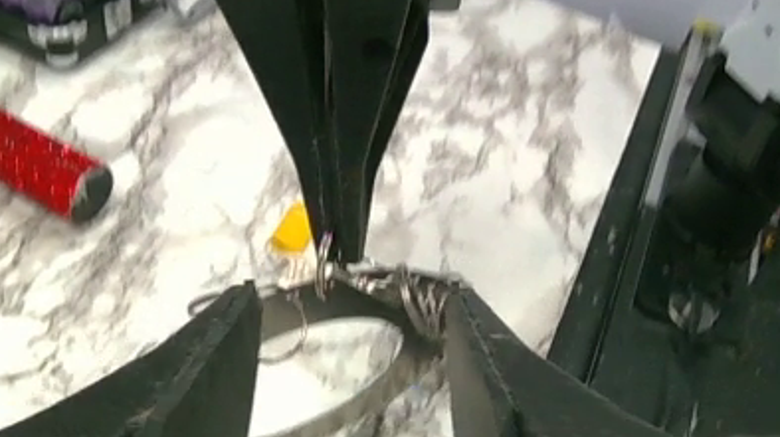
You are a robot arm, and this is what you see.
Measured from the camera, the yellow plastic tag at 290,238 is 19.1 inches away.
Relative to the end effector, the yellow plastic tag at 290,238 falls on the left.
